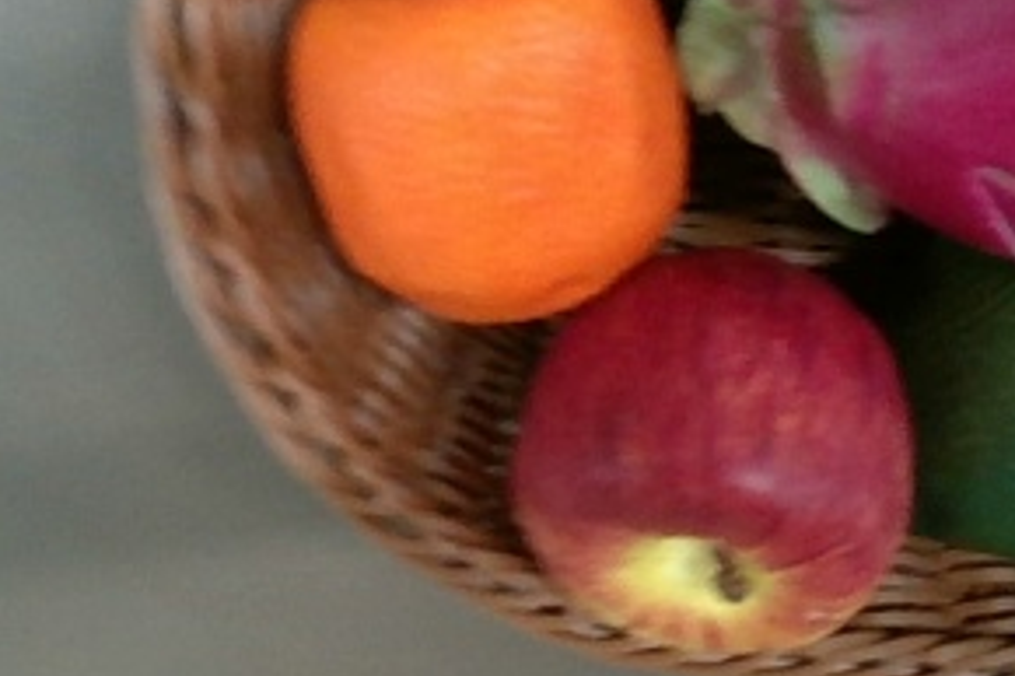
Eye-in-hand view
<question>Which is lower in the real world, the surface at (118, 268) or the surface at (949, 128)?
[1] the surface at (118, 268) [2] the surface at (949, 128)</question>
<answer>[1]</answer>
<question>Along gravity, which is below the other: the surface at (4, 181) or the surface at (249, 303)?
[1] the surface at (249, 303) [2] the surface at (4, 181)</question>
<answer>[2]</answer>
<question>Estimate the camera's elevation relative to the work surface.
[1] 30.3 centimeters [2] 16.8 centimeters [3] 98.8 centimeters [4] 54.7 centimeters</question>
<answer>[1]</answer>
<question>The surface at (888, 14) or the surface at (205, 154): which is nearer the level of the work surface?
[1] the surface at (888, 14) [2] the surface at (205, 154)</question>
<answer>[2]</answer>
